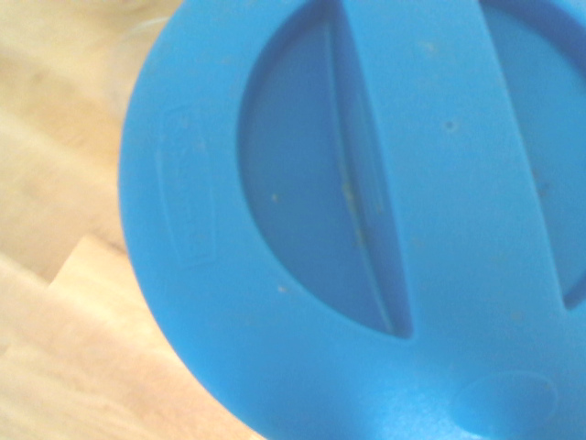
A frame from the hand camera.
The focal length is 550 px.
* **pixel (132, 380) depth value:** 44.1 cm
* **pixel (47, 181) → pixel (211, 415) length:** 23.0 cm
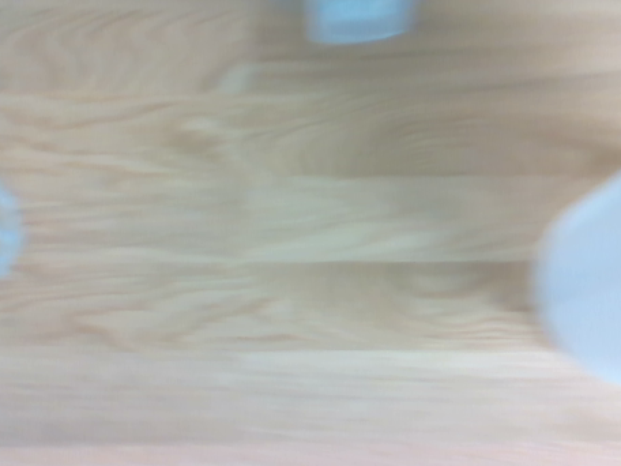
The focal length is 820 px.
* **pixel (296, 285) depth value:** 46.8 cm
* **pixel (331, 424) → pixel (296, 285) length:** 7.9 cm
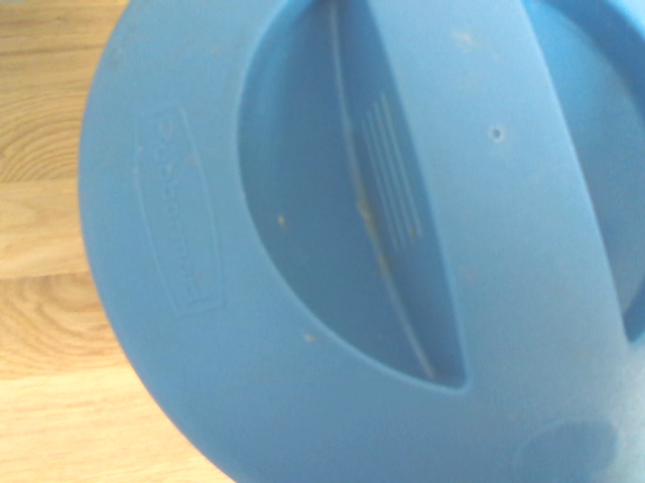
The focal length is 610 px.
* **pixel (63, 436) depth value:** 30.6 cm
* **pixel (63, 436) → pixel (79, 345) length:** 4.4 cm
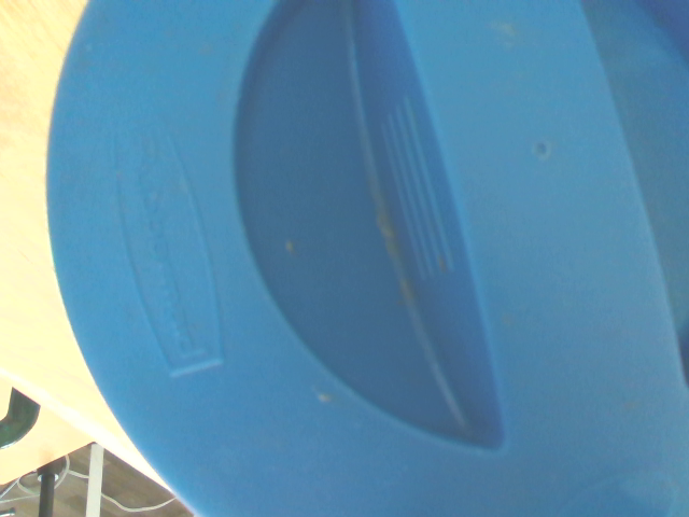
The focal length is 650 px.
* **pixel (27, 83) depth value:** 30.0 cm
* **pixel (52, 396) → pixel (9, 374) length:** 3.7 cm
